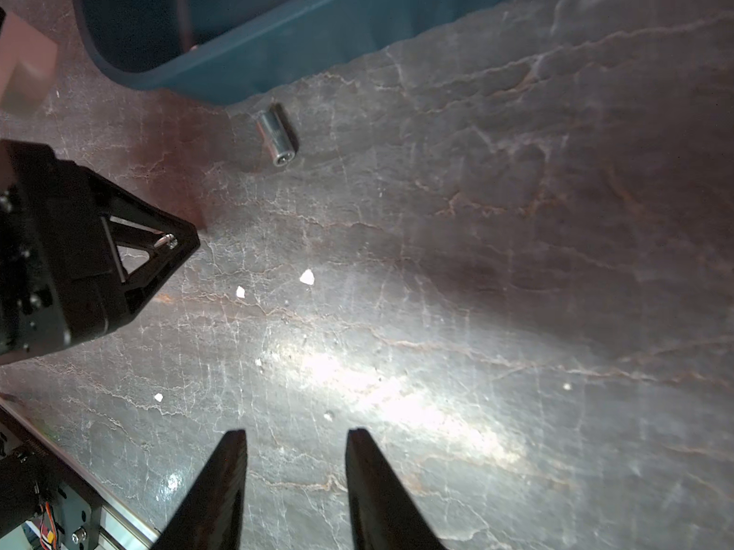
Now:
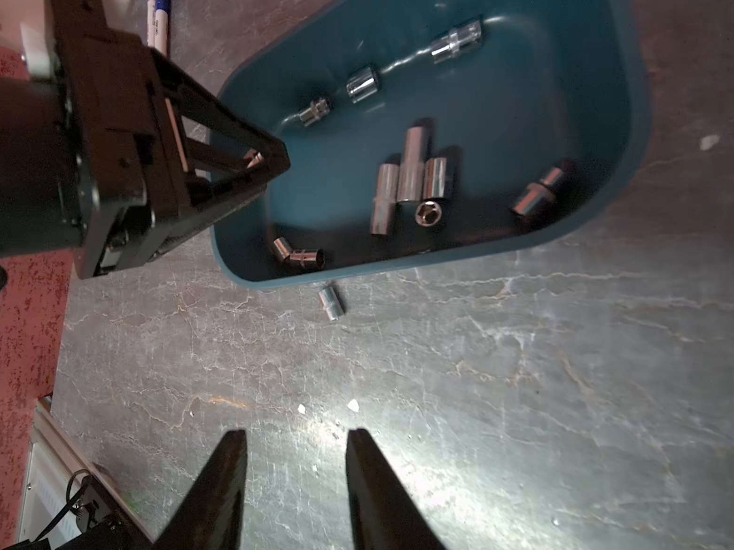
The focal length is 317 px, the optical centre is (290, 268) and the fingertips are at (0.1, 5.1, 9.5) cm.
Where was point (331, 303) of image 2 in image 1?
[275, 132]
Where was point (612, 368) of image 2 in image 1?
[679, 169]
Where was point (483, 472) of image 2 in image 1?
[475, 338]
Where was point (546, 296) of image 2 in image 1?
[593, 74]
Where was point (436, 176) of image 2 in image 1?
out of view
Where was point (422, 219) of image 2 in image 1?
out of view
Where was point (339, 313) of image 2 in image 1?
[288, 149]
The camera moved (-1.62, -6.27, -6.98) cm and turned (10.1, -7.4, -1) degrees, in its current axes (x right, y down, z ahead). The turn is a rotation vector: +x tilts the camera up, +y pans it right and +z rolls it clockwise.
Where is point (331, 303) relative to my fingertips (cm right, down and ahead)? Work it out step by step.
In image 1: (275, 132)
Lens distortion: small, but non-square pixels can throw off triangulation
Depth ~ 25.1 cm
Right of the camera ~ 3.2 cm
Down from the camera ~ 2.5 cm
From the fingertips = (right, down, depth) - fingertips = (3.2, 2.5, 25.1) - (0.1, 5.1, 9.5) = (3.1, -2.6, 15.6) cm
Between the fingers? no
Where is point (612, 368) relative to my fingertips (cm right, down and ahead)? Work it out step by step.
In image 1: (679, 169)
Lens distortion: small
Corrected for the turn = (679, 169) rotated by (-10.1, 7.4, 1) degrees = (782, 223)
Parallax in x = 782 - 612 = 170 px
Pixels from centre = 782 - 290 = 492 px
Depth = (focal length * move right - pixels from centre * move ahead) / parallax = (317 * (-1.62) - 492 * (-6.98)) / 170 = (-513.54 - (-3434.16)) / 170 = 2920.62 / 170 = 17.2 cm
Right of the camera ~ 17.6 cm
Down from the camera ~ 5.1 cm
From the fingertips = (right, down, depth) - fingertips = (17.6, 5.1, 17.2) - (0.1, 5.1, 9.5) = (17.5, 0.0, 7.7) cm
Between the fingers? no
